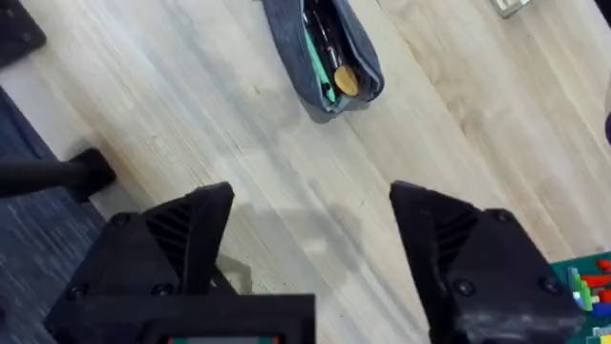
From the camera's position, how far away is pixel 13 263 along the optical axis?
44.33 inches

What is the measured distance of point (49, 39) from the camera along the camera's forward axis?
405 mm

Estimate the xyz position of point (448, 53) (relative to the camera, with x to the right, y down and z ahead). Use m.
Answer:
(0.198, -0.162, 0.500)

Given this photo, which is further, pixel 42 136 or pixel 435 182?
pixel 435 182

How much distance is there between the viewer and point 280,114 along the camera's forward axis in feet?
1.49

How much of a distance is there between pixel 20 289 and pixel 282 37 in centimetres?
127.0

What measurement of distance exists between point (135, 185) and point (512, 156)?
519 millimetres

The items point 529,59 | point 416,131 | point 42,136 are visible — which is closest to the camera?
point 42,136

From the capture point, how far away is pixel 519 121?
20.44 inches

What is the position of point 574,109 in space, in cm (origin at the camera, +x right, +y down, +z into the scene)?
(40.8, -8.9, 53.7)

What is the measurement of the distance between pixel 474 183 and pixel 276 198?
28.6cm

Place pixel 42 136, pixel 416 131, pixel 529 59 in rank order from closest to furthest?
pixel 42 136 < pixel 416 131 < pixel 529 59

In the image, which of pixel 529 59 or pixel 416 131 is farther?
pixel 529 59

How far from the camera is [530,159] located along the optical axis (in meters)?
0.52

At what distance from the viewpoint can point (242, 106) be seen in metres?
0.45

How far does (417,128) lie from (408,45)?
0.12m

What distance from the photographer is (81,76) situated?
0.41 meters

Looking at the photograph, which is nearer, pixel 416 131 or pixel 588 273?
pixel 416 131

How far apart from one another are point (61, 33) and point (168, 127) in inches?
6.32

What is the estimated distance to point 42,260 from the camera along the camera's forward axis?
114.1 cm

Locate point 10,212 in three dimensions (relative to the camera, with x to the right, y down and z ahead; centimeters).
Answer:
(-96.6, 14.8, 112.7)

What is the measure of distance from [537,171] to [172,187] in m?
0.52

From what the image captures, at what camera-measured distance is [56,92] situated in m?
0.41
